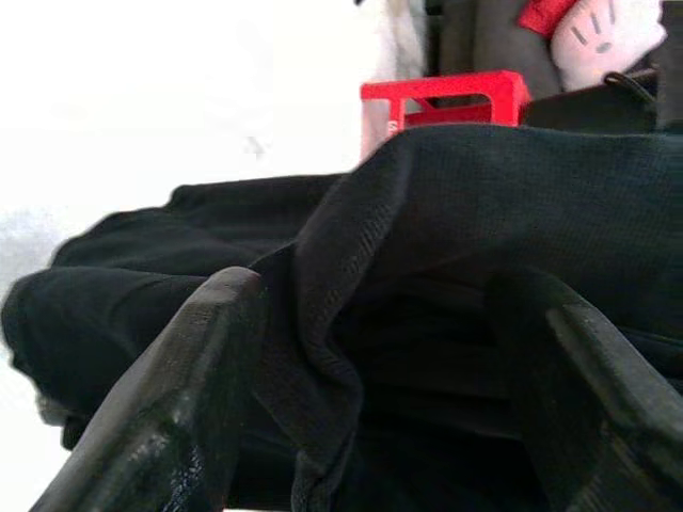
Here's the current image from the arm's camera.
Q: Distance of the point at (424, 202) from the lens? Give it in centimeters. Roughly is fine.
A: 10
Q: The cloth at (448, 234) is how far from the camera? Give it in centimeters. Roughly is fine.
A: 10
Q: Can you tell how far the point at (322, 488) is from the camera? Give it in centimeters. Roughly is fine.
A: 10
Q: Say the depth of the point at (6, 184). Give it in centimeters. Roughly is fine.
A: 56
